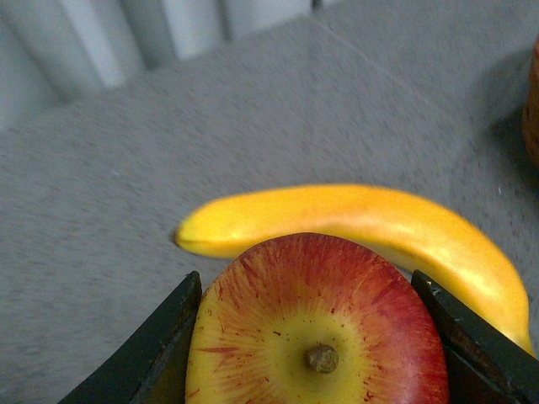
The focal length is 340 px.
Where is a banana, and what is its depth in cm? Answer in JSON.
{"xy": [418, 235], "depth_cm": 17.3}
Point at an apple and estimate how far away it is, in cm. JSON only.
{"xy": [309, 320], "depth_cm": 7.6}
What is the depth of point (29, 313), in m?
0.190
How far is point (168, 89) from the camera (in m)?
0.300
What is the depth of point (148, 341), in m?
0.069
